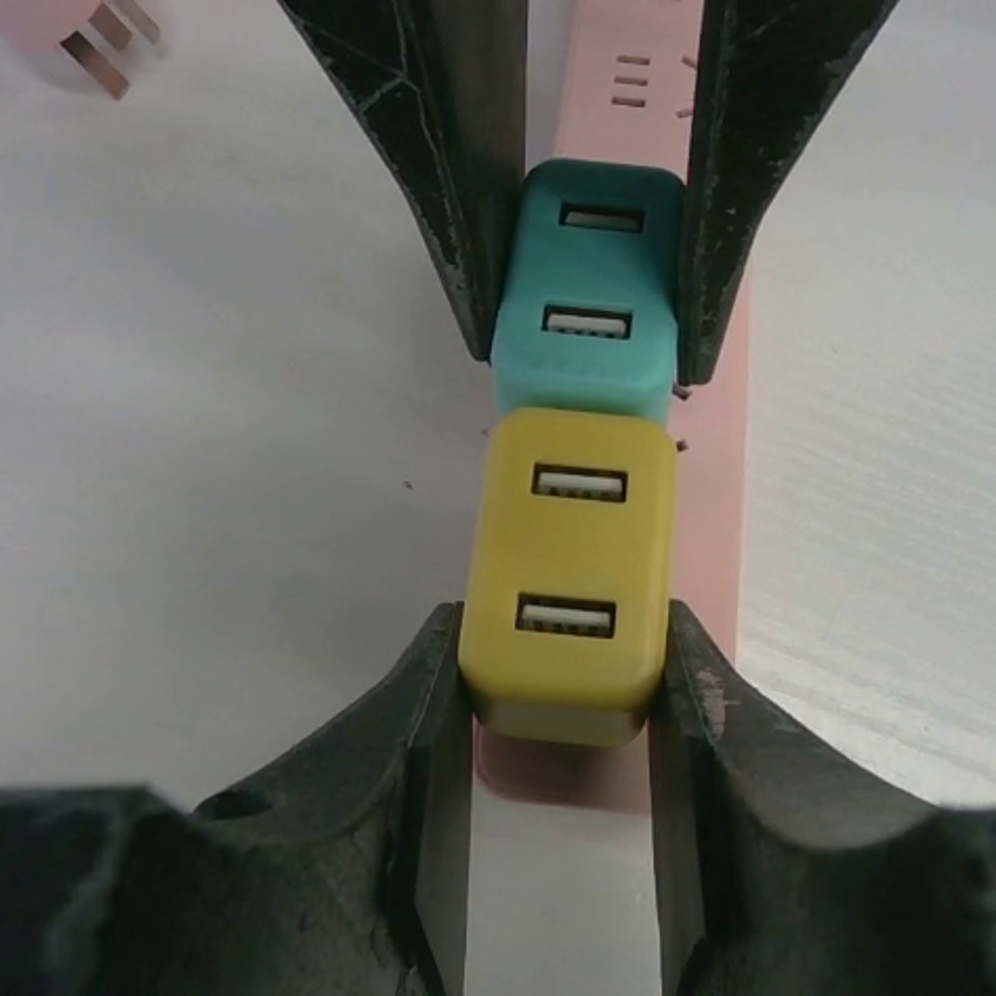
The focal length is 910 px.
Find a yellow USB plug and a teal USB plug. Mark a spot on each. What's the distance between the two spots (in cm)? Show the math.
Yellow USB plug: at (568, 587), depth ≈ 11.3 cm
Teal USB plug: at (587, 314), depth ≈ 12.6 cm
Gap in the image plane ≈ 3.7 cm
Depth gap = 12.6 - 11.3 = 1.3 cm
Total distance = sqrt(gap in the image plane^2 + depth gap^2) = sqrt(3.7^2 + 1.3^2) = 3.9 cm
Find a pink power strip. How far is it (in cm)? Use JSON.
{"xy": [629, 61], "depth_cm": 20.4}
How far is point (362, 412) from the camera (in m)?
0.200
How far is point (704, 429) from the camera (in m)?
0.173
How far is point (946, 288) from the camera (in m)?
0.222
